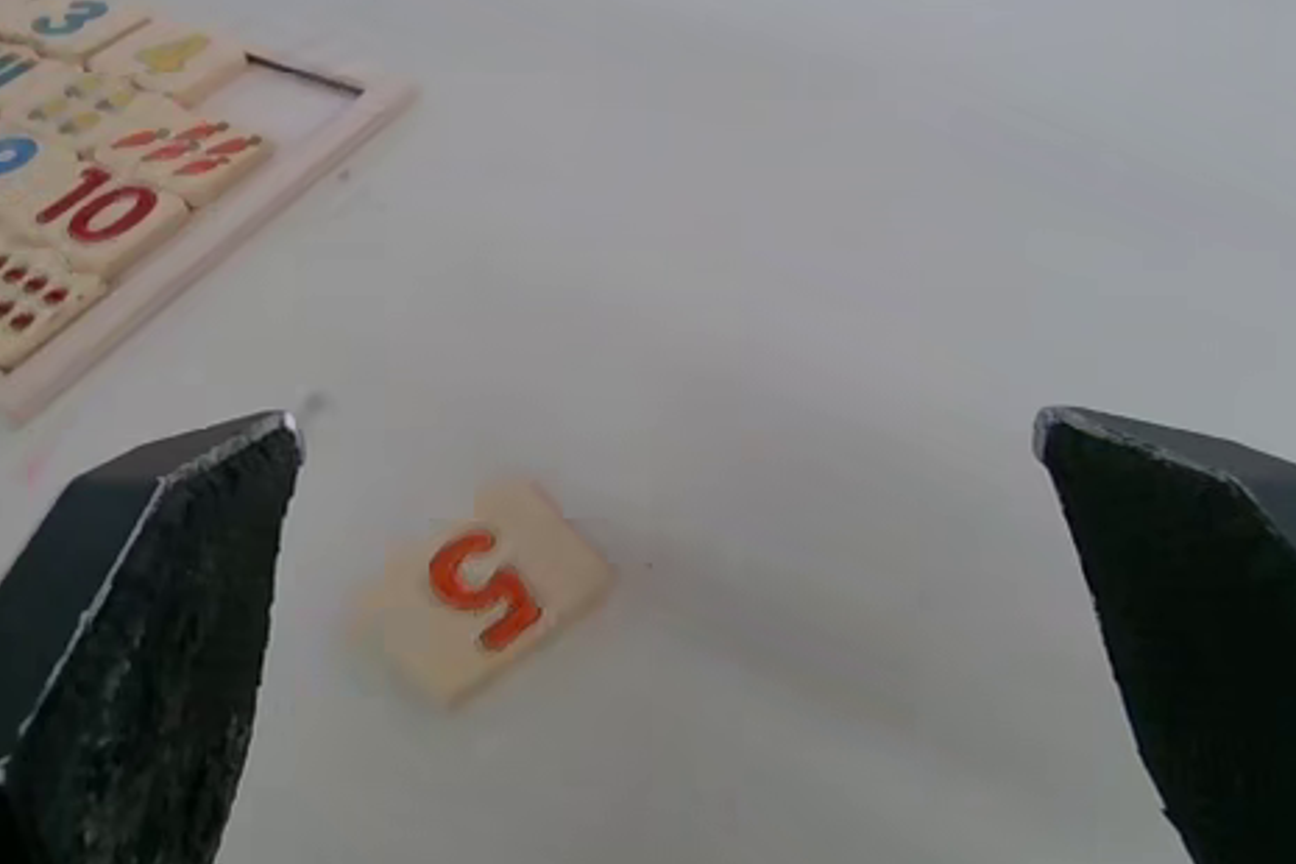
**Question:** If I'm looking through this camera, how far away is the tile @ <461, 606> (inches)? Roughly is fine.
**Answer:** approx. 7 inches

